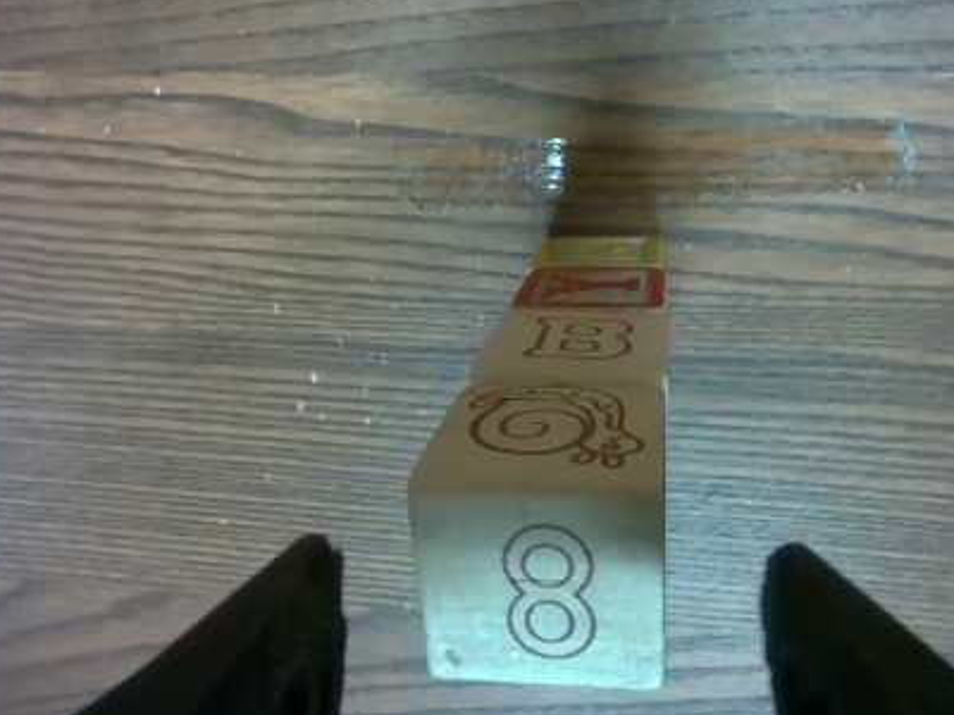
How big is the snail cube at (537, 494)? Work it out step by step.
Physical size ≈ 3.9 cm
Edges: (536, 682), (539, 384)
Size in the image = √((539 - 536)² + (682 - 384)²) = 298 px
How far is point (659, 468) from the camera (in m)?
0.09
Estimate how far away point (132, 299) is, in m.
0.22
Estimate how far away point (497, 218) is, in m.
0.20
